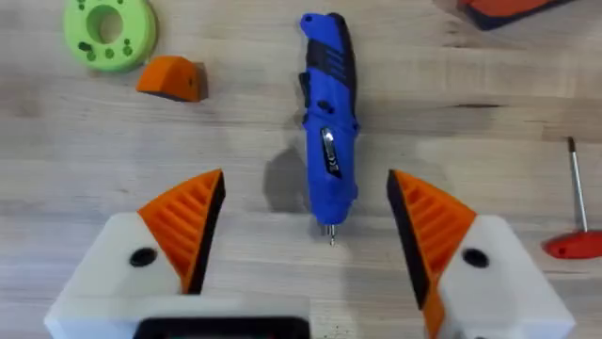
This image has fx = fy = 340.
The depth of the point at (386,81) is 35.5 cm.
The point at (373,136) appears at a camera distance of 36.1 cm.
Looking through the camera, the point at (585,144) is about 35.3 cm away.
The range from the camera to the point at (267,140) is 36.6 cm.
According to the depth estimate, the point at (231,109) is 36.4 cm from the camera.
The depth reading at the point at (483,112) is 35.5 cm.
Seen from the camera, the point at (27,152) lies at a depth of 37.6 cm.
